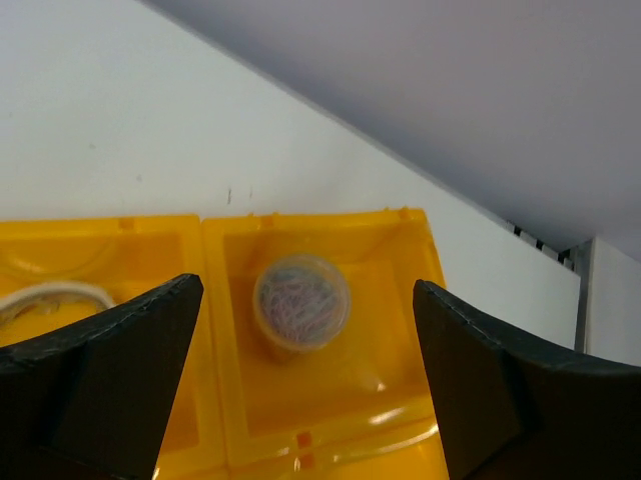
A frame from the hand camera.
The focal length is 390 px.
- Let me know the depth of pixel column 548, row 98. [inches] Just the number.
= 12.4
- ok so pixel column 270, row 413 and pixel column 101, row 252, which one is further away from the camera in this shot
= pixel column 270, row 413
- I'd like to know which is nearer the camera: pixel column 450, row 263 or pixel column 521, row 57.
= pixel column 521, row 57
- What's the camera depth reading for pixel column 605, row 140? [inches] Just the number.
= 12.8
